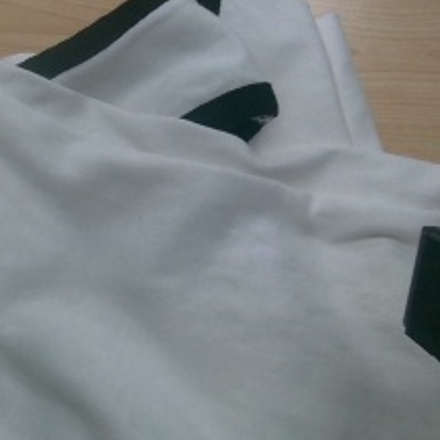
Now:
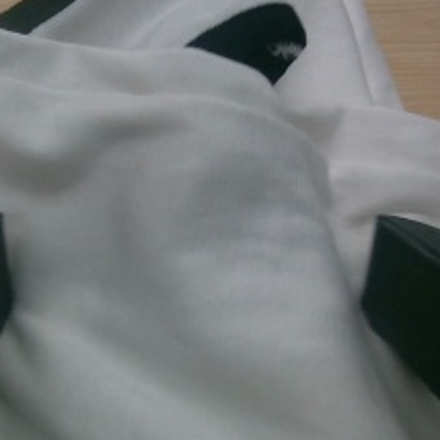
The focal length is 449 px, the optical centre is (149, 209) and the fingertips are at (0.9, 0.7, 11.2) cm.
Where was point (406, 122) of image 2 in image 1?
[382, 161]
